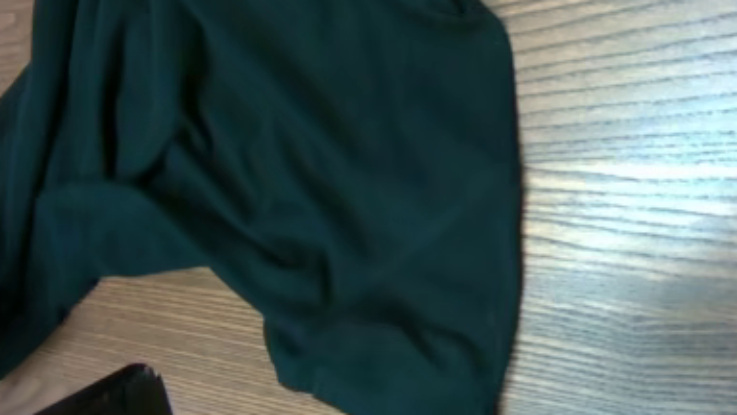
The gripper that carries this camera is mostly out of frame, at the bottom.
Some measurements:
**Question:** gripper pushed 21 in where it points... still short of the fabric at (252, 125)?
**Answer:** No

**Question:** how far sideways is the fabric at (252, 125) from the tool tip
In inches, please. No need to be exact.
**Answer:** 5 in left to line up with the fabric at (252, 125).

